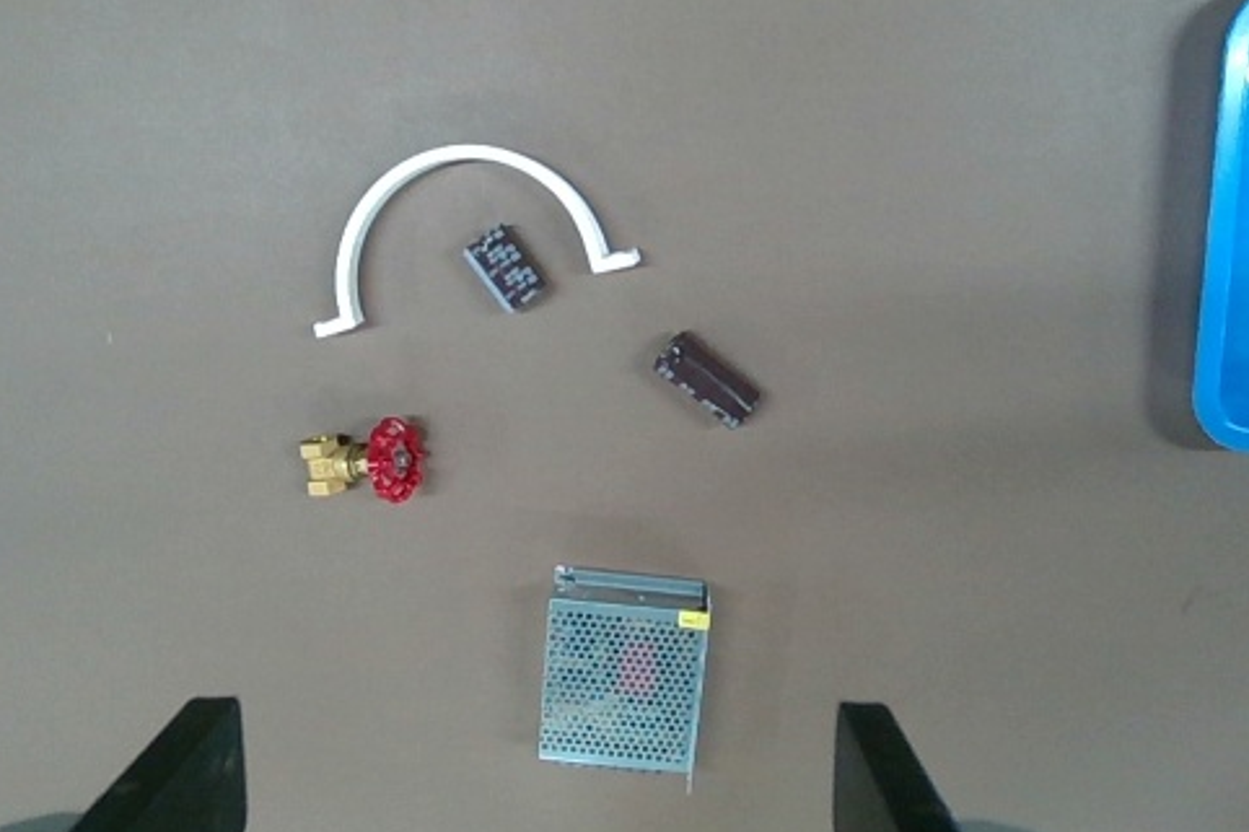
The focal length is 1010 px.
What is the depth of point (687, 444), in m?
0.631
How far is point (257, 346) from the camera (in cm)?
63.4
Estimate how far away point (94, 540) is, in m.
0.663
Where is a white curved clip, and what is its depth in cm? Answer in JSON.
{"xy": [607, 263], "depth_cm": 58.7}
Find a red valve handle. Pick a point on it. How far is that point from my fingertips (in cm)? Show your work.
Where the fingertips would meet: at (538, 758), depth: about 16.4 cm
Red valve handle: at (395, 444), depth: about 60.5 cm
Ahead = object depth - fingertip depth = 60.5 - 16.4 = 44.1 cm
Right of the fingertips: about -11.4 cm
Down from the fingertips: about -2.3 cm
Straight-line distance = sqrt(ahead^2 + right^2 + down^2) = sqrt(44.1^2 + (-11.4)^2 + (-2.3)^2) = 45.6 cm
